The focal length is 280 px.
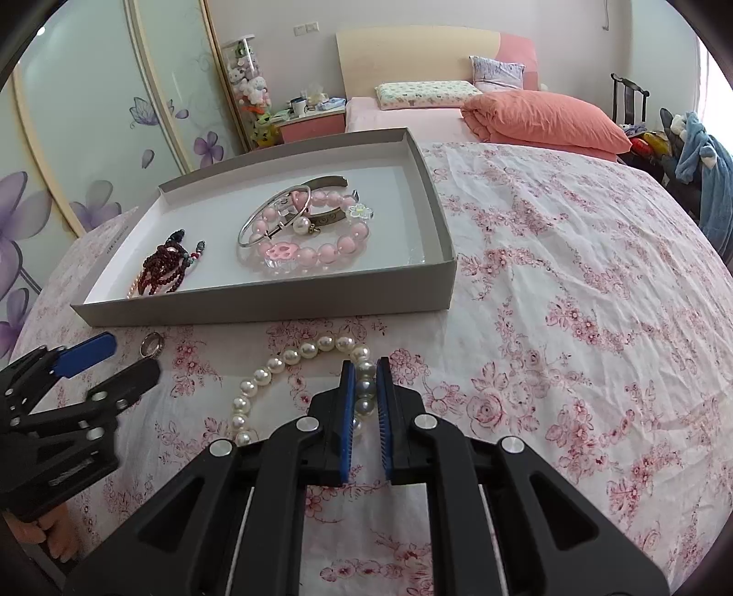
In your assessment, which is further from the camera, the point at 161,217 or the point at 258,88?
the point at 258,88

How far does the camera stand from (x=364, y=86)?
5.218 ft

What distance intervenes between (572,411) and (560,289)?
0.08 meters

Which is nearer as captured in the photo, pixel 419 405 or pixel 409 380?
pixel 419 405

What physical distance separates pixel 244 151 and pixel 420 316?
2.37 meters

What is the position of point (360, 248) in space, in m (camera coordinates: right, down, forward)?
(-0.003, -0.032, 0.183)

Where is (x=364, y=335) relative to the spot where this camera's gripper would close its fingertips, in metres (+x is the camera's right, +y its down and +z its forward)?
(-0.002, -0.017, 0.014)

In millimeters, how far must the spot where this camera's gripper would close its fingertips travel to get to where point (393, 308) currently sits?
36

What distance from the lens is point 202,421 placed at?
0.12 m

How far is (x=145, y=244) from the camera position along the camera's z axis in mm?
251

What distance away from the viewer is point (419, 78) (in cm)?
152.6

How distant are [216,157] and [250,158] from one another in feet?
5.67

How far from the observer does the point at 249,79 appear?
138.4cm

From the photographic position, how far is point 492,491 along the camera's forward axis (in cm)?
6.0

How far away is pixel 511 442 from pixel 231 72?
2247mm

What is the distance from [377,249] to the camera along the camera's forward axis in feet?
0.59

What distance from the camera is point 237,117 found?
171.5 cm

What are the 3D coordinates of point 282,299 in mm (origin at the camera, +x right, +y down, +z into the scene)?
(-41, 1, 136)

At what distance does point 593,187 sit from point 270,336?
0.34 meters

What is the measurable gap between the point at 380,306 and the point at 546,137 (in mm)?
1095

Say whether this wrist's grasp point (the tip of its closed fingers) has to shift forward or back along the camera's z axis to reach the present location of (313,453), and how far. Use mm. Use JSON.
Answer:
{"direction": "back", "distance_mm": 59}

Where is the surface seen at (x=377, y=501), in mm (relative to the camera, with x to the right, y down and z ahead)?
(5, 82, 92)

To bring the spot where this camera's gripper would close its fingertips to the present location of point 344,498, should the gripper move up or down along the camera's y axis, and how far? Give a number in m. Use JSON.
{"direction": "down", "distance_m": 0.045}

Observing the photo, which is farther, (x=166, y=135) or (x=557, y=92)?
(x=557, y=92)

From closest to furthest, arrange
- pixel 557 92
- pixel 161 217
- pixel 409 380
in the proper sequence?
pixel 409 380, pixel 161 217, pixel 557 92

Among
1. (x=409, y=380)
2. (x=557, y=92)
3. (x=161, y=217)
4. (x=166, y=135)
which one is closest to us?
(x=409, y=380)

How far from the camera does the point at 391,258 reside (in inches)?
6.85
